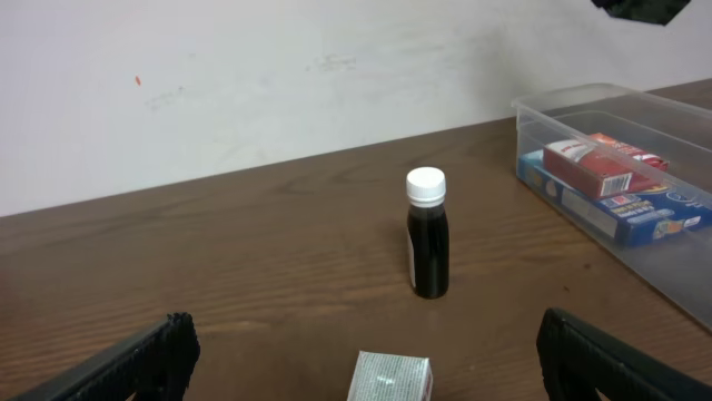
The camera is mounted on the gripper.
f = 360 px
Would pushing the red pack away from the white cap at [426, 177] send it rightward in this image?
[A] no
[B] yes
[B] yes

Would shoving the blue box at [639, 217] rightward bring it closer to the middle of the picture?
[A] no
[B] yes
[A] no

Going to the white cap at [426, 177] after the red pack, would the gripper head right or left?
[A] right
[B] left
[B] left

